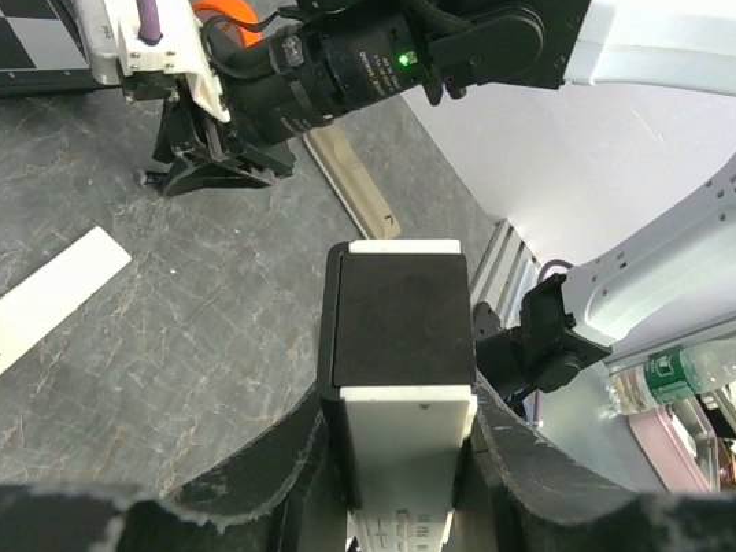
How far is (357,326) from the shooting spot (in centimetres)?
8.9

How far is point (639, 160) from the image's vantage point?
2.422ft

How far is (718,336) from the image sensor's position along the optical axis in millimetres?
764

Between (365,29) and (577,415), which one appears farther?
(577,415)

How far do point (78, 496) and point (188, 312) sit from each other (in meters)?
0.38

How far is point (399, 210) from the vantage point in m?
0.65

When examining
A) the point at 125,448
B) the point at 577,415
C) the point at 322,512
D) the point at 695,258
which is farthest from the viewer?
the point at 577,415

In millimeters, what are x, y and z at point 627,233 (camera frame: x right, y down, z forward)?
(358, -59, 795)

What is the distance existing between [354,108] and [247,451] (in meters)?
0.28

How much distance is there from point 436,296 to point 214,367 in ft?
1.10

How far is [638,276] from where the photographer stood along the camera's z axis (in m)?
0.46

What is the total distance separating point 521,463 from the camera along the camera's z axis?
0.267 feet

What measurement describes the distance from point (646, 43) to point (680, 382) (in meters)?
0.62

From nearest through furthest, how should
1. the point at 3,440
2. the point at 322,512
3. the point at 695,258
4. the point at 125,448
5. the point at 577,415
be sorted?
the point at 322,512, the point at 3,440, the point at 125,448, the point at 695,258, the point at 577,415

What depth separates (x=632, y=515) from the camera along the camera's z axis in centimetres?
3.4

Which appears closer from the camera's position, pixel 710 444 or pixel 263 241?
pixel 263 241

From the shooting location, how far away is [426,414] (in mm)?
88

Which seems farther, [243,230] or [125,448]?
[243,230]

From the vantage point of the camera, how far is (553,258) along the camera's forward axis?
33.84 inches

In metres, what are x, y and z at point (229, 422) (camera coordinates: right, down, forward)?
(-0.090, 0.096, 0.391)

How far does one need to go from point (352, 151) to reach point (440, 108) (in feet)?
0.81

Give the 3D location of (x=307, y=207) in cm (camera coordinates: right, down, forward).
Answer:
(-5.3, -6.1, 54.1)

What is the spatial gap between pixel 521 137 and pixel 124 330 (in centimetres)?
58.4
